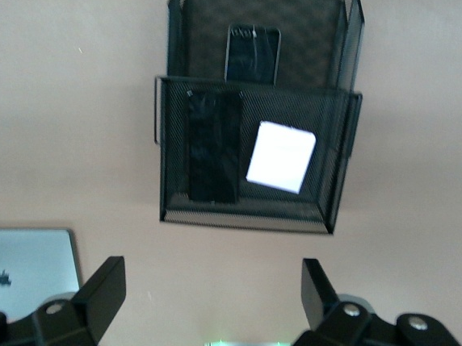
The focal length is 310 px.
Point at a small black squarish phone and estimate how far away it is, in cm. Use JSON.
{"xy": [254, 45], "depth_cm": 43.2}
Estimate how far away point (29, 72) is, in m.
0.522
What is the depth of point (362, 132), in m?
0.547
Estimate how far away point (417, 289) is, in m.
0.644
